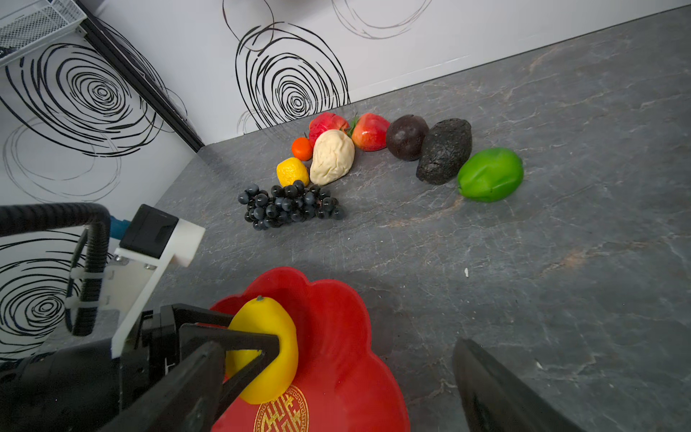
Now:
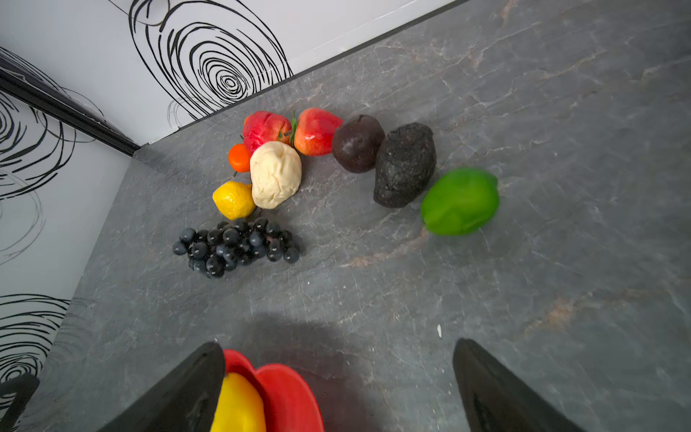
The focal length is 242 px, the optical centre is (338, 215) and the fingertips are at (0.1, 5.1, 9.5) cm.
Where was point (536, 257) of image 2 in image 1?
[553, 220]
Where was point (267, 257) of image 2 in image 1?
[316, 216]
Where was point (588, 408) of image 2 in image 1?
[600, 327]
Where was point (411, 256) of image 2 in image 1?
[444, 220]
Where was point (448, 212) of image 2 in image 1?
[480, 173]
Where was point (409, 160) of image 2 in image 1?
[451, 140]
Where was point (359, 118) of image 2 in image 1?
[411, 115]
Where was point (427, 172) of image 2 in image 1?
[464, 152]
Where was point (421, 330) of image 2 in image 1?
[449, 272]
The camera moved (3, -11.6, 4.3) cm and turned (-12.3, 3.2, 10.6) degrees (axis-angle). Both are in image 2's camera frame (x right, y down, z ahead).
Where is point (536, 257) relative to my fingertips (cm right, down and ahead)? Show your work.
Match in image 1: (553, 220)
Lens distortion: small
With the camera's turn undone = (553, 220) rotated by (12.3, -3.2, -10.6) degrees = (530, 130)
Disparity in y = 130 - 257 = -127 px
Pixels from centre = 130 - 215 = -85 px
Depth = (focal length * move down - pixels from centre * move ahead) / disparity = (242 * (-11.6) - (-85) * 4.3) / (-127) = (-2807.2 - (-365.5)) / (-127) = -2441.7 / (-127) = 19.2 cm
Right of the camera: about 15.8 cm
Down from the camera: about 3.1 cm
From the fingertips = (right, down, depth) - fingertips = (15.8, 3.1, 19.2) - (0.1, 5.1, 9.5) = (15.7, -2.0, 9.7) cm
Between the fingers? no
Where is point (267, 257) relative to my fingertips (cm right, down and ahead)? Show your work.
Match in image 1: (316, 216)
Lens distortion: small
With the camera's turn undone = (316, 216) rotated by (12.3, -3.2, -10.6) degrees = (297, 169)
Disparity in y = 169 - 257 = -88 px
Pixels from centre = 169 - 215 = -46 px
Depth = (focal length * move down - pixels from centre * move ahead) / disparity = (242 * (-11.6) - (-46) * 4.3) / (-88) = (-2807.2 - (-197.8)) / (-88) = -2609.4 / (-88) = 29.7 cm
Right of the camera: about -8.7 cm
Down from the camera: about 4.9 cm
From the fingertips = (right, down, depth) - fingertips = (-8.7, 4.9, 29.7) - (0.1, 5.1, 9.5) = (-8.8, -0.2, 20.2) cm
Between the fingers? no
